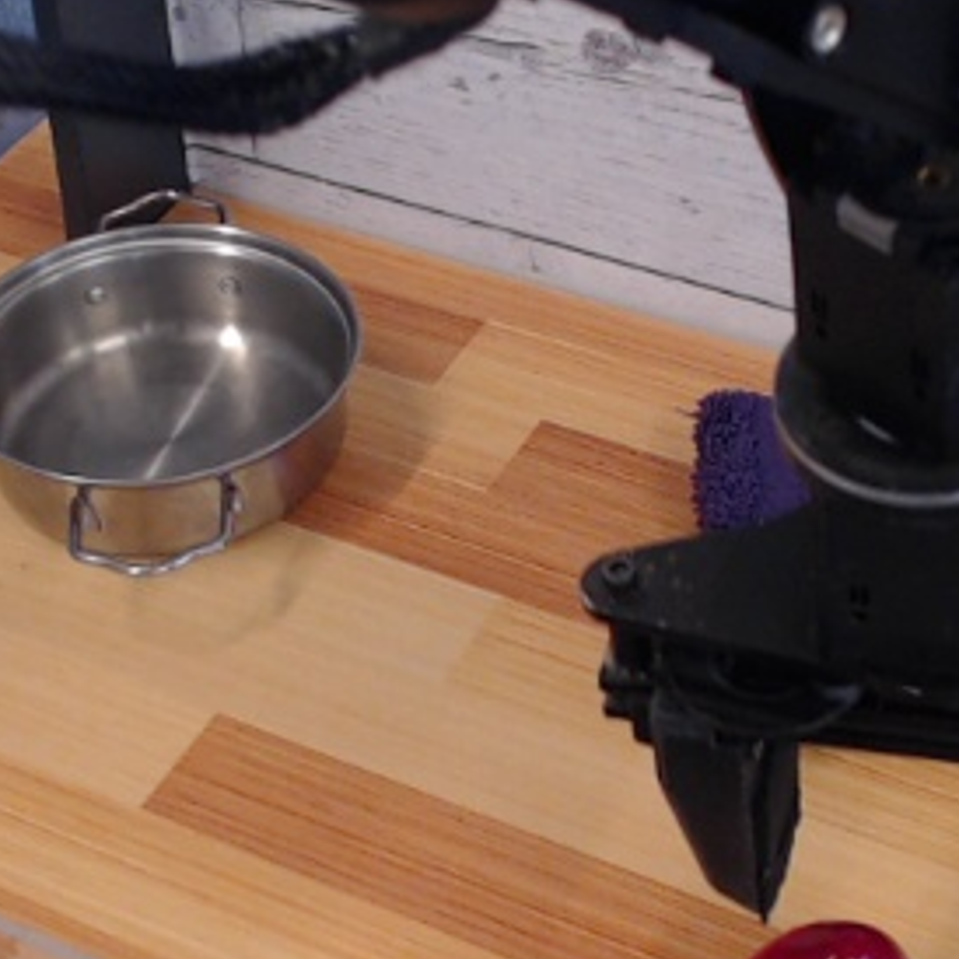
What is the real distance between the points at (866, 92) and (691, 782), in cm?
14.4
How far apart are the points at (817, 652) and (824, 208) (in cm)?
7.6
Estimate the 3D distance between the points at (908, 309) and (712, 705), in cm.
8.8
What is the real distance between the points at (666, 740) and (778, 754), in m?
0.032
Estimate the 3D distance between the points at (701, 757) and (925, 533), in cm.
6.0
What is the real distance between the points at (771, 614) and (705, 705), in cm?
1.9
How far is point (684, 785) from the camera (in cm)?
32.5
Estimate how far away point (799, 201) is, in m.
0.247
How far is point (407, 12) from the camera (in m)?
0.168
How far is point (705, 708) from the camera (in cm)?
31.5
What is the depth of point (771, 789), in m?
0.340
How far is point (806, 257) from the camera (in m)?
0.253
